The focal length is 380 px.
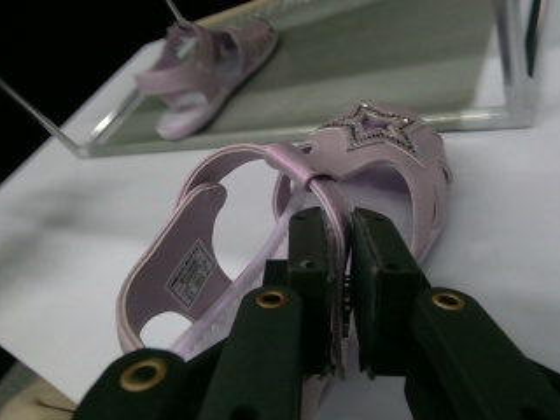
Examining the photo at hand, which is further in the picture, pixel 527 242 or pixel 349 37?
pixel 349 37

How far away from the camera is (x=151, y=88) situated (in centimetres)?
32.9

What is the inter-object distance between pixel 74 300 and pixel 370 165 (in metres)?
0.263

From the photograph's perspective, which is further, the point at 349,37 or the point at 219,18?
the point at 219,18

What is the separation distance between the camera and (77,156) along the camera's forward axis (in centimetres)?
48.2

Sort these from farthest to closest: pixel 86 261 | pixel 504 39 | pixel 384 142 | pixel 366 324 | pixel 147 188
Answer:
pixel 147 188, pixel 86 261, pixel 504 39, pixel 384 142, pixel 366 324

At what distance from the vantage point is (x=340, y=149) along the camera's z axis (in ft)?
0.450

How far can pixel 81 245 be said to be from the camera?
0.344 metres

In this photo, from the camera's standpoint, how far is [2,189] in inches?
22.66

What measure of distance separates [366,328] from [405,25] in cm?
30.2

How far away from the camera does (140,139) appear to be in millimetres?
427

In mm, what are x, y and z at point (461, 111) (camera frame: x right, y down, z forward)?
(100, -55, 205)

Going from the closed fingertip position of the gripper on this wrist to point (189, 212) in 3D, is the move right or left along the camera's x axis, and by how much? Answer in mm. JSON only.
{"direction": "left", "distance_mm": 43}

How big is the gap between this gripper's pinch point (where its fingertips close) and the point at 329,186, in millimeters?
15

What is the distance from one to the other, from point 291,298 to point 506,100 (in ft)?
0.579

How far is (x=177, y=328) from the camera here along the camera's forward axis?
221 millimetres

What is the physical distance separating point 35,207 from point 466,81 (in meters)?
0.469

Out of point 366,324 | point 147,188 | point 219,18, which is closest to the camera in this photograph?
point 366,324

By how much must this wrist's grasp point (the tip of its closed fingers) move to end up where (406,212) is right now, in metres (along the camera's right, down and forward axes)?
(0.045, -0.005, 0.064)

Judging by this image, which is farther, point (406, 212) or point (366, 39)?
point (366, 39)

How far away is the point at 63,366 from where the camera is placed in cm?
25.1

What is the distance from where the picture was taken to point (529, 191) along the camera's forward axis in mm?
165

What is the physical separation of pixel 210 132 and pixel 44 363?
221mm

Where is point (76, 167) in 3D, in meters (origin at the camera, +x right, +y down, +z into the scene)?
(-0.253, -0.053, 0.484)

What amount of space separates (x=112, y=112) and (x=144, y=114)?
8.3cm

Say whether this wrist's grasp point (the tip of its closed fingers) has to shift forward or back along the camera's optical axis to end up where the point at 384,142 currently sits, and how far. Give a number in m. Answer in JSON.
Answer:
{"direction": "forward", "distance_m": 0.026}

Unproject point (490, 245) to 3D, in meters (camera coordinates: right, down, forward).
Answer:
(0.091, 0.015, 0.159)
